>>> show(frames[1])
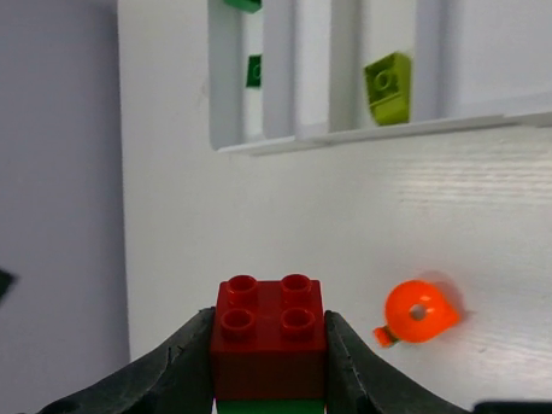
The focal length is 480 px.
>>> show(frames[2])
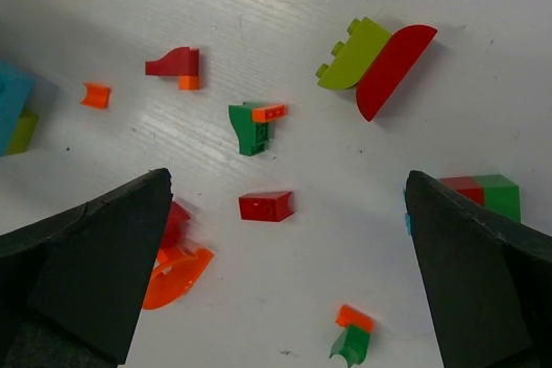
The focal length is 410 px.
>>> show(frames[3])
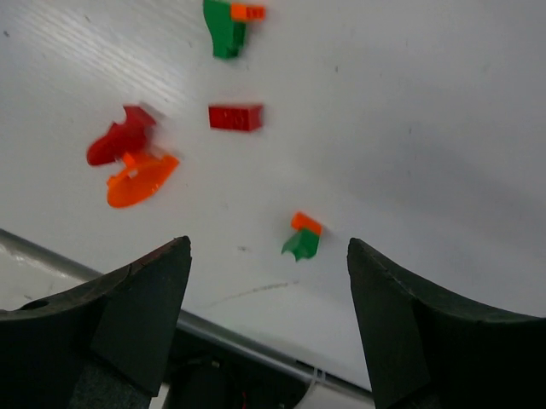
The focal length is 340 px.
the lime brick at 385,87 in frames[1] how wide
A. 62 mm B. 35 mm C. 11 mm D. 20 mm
B. 35 mm
